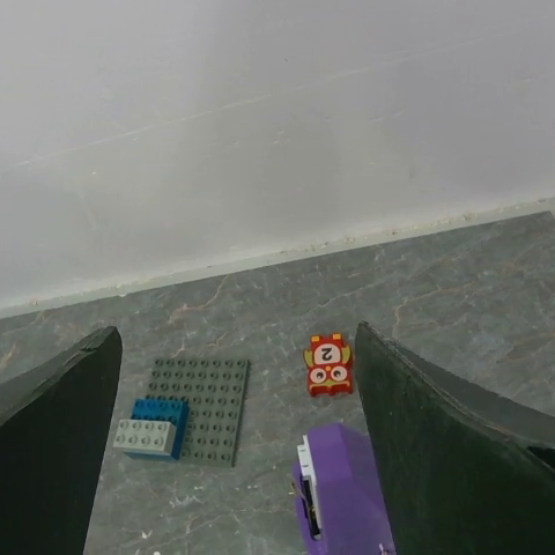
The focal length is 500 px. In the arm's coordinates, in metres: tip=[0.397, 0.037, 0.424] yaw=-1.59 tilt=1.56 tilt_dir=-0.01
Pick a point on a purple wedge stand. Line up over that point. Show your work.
Purple wedge stand: at (349, 508)
Where the gripper would land: below the picture
Offset right in the picture ≈ 0.000 m
Offset up in the picture ≈ 0.013 m
Picture right, in the arm's axes = (cos(yaw), sin(yaw)) = (cos(-1.59), sin(-1.59)) = (-0.019, -1.000)
Picture up, in the arm's axes = (-sin(yaw), cos(yaw)) = (1.000, -0.019)
Move = offset right · picture right + offset up · picture up = 0.000 · (-0.019, -1.000) + 0.013 · (1.000, -0.019) = (0.013, 0.000) m
Target = tip + move = (0.397, 0.037) + (0.013, 0.000) = (0.410, 0.037) m
Distance to move = √(0.013² + 0.000²) = 0.013 m
Lined up to begin with (within 0.02 m)? 0.013 < 0.02, so yes
